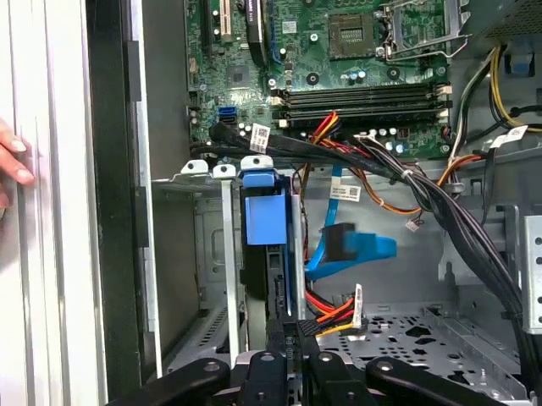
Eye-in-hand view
Which one is closer up, pixel column 271, row 233 or pixel column 55, row 304? Return JSON.
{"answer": "pixel column 271, row 233"}
How far apart are pixel column 55, row 304 and pixel column 487, row 383 in real space, point to point, in centimetres? Return JSON.
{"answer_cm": 39.2}
what is the distance from camera to pixel column 360, row 222 minus the distance to pixel column 171, row 115
(in centimetres) Return JSON.
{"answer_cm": 8.2}
Compare the depth of pixel column 393, row 146 and pixel column 487, row 383. Which is farther? Return JSON.
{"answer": "pixel column 393, row 146"}
Camera-to-pixel column 482, row 122 range, in centimetres? Return JSON.
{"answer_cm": 31.2}
Pixel column 360, row 222 to pixel column 393, row 146, how far, in centimetres? Return JSON.
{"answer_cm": 7.9}
